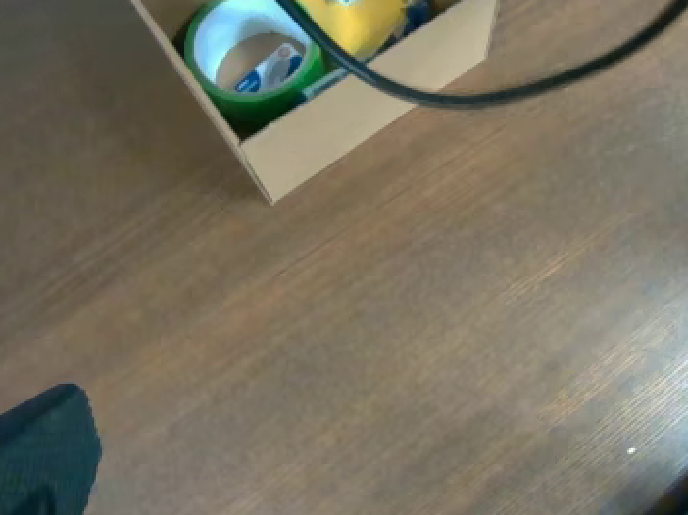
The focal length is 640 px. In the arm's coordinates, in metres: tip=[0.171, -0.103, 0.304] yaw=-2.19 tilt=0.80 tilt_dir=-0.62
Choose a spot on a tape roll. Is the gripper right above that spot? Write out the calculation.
Tape roll: at (240, 14)
Going straight down, the gripper lands at: (408, 419)
Error right in the picture ~ -0.122 m
Error up in the picture ~ 0.271 m
Picture right, in the arm's axes = (cos(yaw), sin(yaw)) = (cos(-2.19), sin(-2.19)) = (-0.580, -0.814)
Picture up, in the arm's axes = (-sin(yaw), cos(yaw)) = (0.814, -0.580)
Move = error right * picture right + error up * picture up = -0.122 * (-0.580, -0.814) + 0.271 * (0.814, -0.580) = (0.291, -0.058) m
Target = tip + move = (0.171, -0.103) + (0.291, -0.058) = (0.462, -0.161) m
Distance to move = sqrt(0.291**2 + (-0.058)**2) = 0.297 m
Lined up (within 0.02 m)? 0.297 >= 0.02, so no
